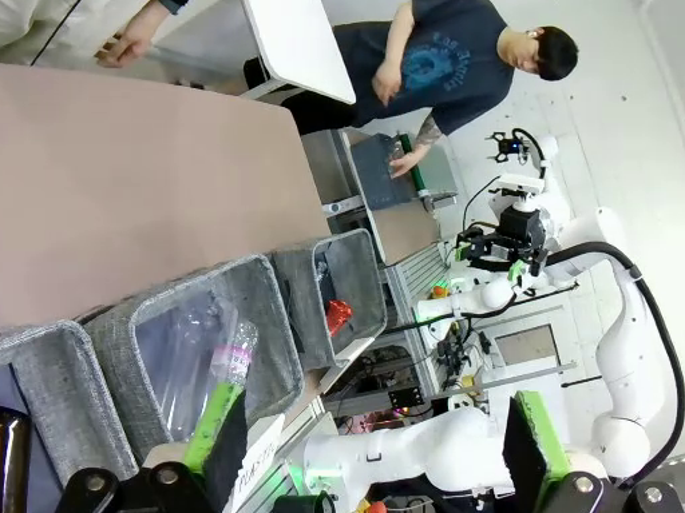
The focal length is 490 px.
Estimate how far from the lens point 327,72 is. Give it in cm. 144.8 centimetres
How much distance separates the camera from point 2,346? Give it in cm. 29.3 centimetres
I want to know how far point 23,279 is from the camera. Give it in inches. 16.9 inches
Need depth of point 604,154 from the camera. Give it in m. 3.240 metres
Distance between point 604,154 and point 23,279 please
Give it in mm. 3716 millimetres
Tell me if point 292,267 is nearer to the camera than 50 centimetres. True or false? false
